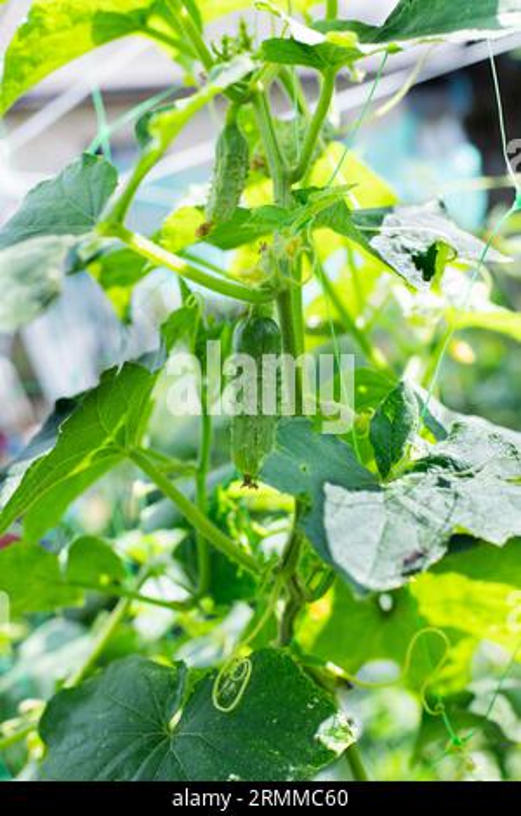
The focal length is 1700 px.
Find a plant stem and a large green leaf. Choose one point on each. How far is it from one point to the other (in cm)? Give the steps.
Plant stem: at (184, 268), depth: about 85.1 cm
Large green leaf: at (190, 726), depth: about 88.5 cm
Gap across the image: about 23.6 cm
Depth gap = 88.5 - 85.1 = 3.4 cm
Straight-line distance = sqrt(gap across the image^2 + depth gap^2) = sqrt(23.6^2 + 3.4^2) = 23.8 cm
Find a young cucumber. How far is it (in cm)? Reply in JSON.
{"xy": [256, 384], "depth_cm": 87.1}
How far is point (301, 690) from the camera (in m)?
0.86
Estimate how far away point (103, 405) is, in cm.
89.0
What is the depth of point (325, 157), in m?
1.09
